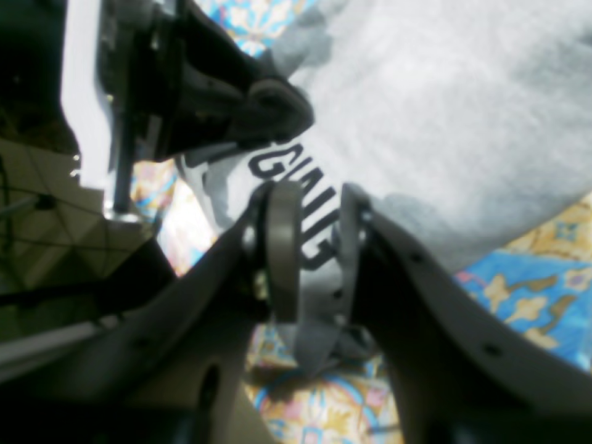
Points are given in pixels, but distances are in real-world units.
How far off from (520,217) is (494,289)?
0.159 ft

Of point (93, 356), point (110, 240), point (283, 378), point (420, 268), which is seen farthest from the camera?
point (110, 240)

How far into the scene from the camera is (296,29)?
0.212 m

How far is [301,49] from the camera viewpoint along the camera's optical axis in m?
0.213

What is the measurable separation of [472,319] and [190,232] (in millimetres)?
228

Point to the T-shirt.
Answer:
(474, 92)

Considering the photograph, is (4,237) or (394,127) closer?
(394,127)

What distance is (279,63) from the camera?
22.2 cm

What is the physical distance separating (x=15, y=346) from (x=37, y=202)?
5.270 ft

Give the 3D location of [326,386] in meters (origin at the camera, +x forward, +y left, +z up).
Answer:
(0.221, -0.020, -0.108)

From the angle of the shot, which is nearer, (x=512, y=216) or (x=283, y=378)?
(x=512, y=216)

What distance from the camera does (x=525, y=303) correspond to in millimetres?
184

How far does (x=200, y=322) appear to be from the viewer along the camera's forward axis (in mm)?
66

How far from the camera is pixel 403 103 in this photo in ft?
0.604

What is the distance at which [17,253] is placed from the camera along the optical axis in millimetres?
1535

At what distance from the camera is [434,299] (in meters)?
0.065

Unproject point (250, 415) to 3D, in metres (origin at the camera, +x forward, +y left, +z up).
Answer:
(0.240, 0.032, -0.137)

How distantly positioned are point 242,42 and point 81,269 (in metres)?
1.467
